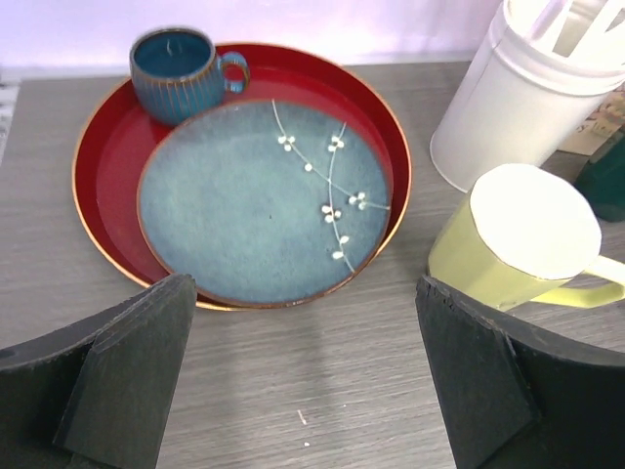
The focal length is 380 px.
quick check: the yellow mug or the white cup at (521,98) closer to cam? -> The yellow mug
What's the distance to the blue plate from the camera position? Round it. -> Approx. 13 in
What is the true 3D distance from the yellow mug at (521,234) to the blue plate at (244,212)? Round it. -> Approx. 8 in
Width across the blue plate, please. Round it. -> Approx. 8 in
